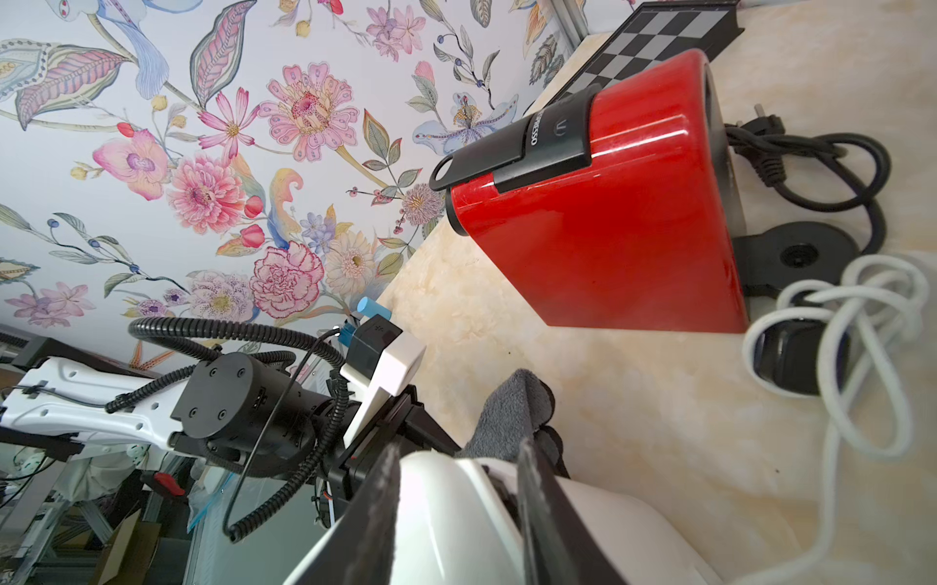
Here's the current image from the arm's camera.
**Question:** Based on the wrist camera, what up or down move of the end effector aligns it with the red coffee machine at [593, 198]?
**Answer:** 0.038 m up

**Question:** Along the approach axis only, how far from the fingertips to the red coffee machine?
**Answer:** ~0.150 m

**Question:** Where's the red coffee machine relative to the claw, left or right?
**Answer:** Right

